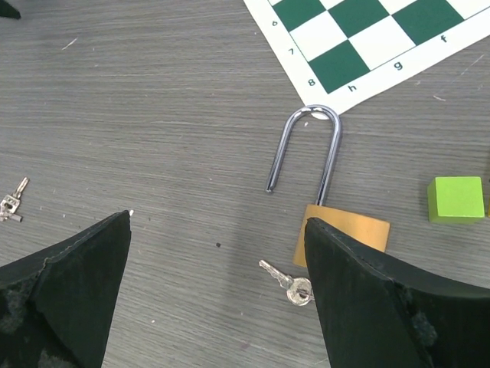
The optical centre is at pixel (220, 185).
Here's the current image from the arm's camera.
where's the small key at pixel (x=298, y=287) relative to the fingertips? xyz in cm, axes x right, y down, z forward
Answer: 6.0, 5.7, 8.9
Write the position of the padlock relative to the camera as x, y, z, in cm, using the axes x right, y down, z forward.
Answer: 9.9, 3.0, 22.0
